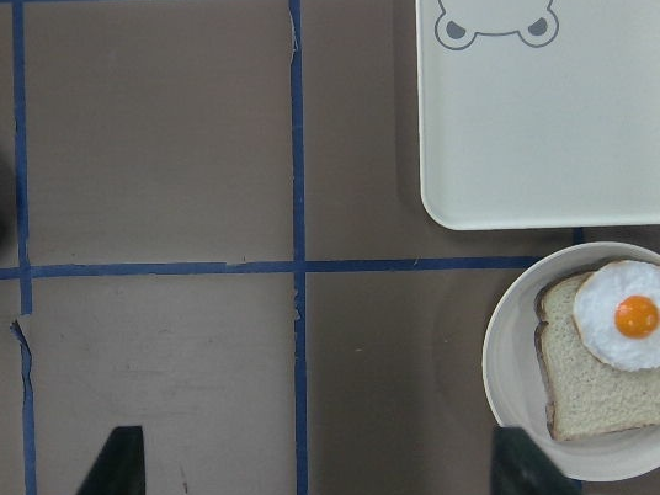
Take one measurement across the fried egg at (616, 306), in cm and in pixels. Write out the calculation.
Real size ≈ 8.3 cm
Edge pixels: (616, 261), (616, 367)
Apparent size = 367 − 261 = 106 px
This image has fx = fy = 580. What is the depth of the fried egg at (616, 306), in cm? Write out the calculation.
Distance = focal length × real size ÷ apparent size = 580 × 8.3 ÷ 106 = 45.4 cm
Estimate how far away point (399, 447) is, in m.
0.505
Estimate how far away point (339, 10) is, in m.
0.478
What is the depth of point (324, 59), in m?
0.482
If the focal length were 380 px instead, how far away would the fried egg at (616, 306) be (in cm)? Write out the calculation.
Distance = focal length × real size ÷ apparent size = 380 × 8.3 ÷ 106 = 29.8 cm
